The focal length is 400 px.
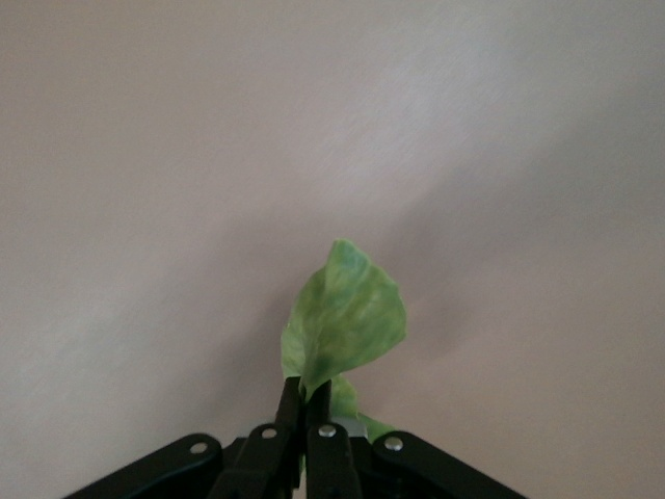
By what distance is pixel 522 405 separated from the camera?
0.890 feet

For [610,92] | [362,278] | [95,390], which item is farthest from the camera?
[95,390]

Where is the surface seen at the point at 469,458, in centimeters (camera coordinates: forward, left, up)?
(27.7, -9.3, -14.4)

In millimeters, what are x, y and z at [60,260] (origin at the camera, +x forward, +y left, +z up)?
(265, 182, -6)

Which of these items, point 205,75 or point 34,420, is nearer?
point 205,75

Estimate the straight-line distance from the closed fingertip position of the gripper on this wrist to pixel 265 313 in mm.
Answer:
110

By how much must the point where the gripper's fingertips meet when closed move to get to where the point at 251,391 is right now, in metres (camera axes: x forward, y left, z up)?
(0.111, 0.046, -0.036)

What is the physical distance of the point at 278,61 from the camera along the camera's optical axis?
244mm

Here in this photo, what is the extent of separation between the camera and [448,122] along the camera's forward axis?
0.810 feet

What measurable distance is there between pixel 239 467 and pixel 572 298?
0.24m

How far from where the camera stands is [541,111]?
24.5 cm

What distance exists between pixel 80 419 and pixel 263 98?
0.25m

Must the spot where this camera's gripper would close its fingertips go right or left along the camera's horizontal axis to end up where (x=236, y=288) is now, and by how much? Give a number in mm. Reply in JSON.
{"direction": "left", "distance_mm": 54}

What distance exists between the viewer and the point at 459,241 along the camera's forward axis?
0.26m

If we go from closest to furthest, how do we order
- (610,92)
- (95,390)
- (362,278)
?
1. (362,278)
2. (610,92)
3. (95,390)

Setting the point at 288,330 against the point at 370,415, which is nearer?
the point at 288,330

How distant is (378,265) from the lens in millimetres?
260

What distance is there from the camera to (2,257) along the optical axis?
0.872 ft

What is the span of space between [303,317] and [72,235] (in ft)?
0.55

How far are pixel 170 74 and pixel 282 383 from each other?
21.1 cm

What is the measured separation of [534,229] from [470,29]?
12.8 centimetres

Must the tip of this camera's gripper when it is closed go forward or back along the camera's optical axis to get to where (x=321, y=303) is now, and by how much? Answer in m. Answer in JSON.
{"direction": "forward", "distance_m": 0.047}

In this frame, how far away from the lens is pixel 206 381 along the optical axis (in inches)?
10.79

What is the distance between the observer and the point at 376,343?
8.47 inches

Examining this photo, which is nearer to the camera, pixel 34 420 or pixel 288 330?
pixel 288 330

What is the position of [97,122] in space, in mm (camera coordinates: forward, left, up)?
(252, 150, 82)

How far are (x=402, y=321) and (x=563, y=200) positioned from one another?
0.13 meters
